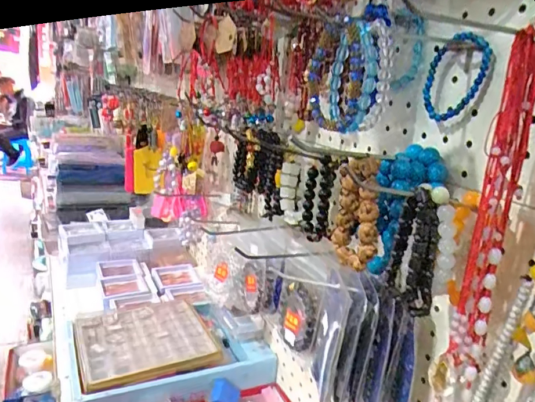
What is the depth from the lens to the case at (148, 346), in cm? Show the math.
Opposite edges: (78, 369), (217, 342)
True size across the view ≈ 22.0 cm
Size in the image = √((217 − 78)² + (369 − 342)²) = 142 px
Focal length ≈ 450 px
Depth = focal length × true size / size in the image = 450 × 22.0 / 142 = 69.7 cm
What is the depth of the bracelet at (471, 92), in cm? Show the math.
Opposite edges: (477, 34), (431, 119)
True size across the view ≈ 7.8 cm
Size in the image = √((477 − 431)² + (119 − 34)²) = 97 px
Depth = focal length × true size / size in the image = 450 × 7.8 / 97 = 36.2 cm
